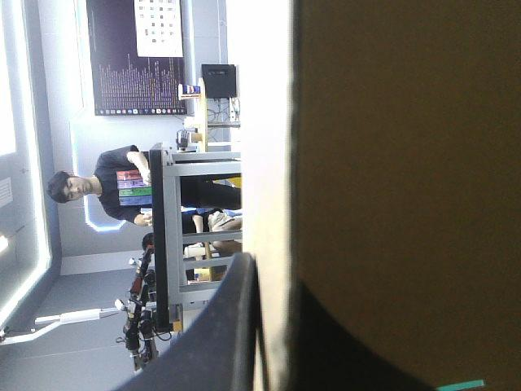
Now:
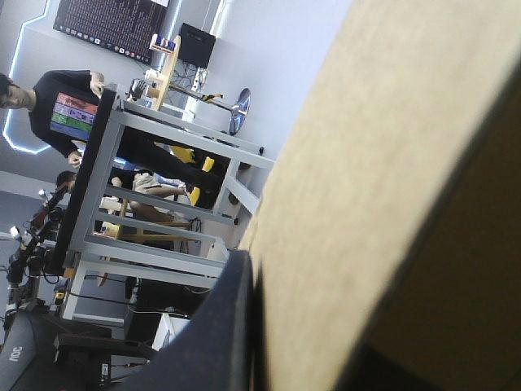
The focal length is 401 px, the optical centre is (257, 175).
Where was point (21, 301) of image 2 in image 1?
[145, 364]
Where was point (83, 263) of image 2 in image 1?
[187, 313]
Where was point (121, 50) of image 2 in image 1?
[158, 111]
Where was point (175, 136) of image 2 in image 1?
[229, 169]
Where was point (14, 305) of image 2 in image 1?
[140, 370]
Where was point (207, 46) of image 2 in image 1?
[230, 76]
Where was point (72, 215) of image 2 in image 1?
[161, 272]
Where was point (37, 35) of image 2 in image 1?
[85, 126]
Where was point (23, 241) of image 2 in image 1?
[129, 310]
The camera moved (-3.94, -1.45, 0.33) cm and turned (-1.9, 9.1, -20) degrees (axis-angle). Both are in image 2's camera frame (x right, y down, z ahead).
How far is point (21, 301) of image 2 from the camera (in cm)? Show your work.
Match in image 1: (145, 364)
Lens distortion: small
Corrected for the turn = (145, 364) rotated by (1.9, -9.1, 20) degrees = (15, 298)
Parallax in x = 15 − 21 = -6 px, too small to triangulate
Depth by eye ≈ 213.5 cm
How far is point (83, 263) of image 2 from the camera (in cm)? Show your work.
Match in image 1: (187, 313)
Lens distortion: small
Corrected for the turn = (187, 313) rotated by (1.9, -9.1, 20) degrees = (78, 260)
Parallax in x = 78 − 83 = -5 px, too small to triangulate
Depth by eye ≈ 210.5 cm
